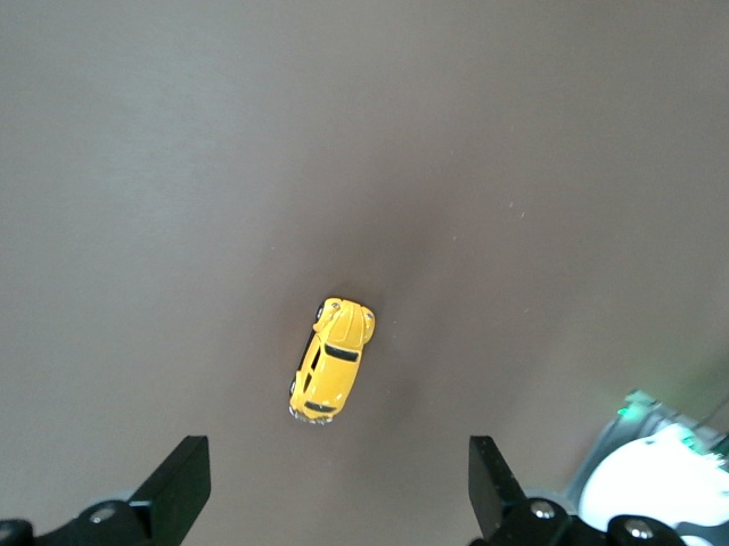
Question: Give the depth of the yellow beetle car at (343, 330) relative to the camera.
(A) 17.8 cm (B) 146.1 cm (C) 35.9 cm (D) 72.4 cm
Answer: (C)

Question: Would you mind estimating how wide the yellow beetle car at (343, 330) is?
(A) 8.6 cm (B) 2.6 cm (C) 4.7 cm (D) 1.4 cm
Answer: (C)

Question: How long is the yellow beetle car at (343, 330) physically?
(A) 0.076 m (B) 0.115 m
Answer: (B)

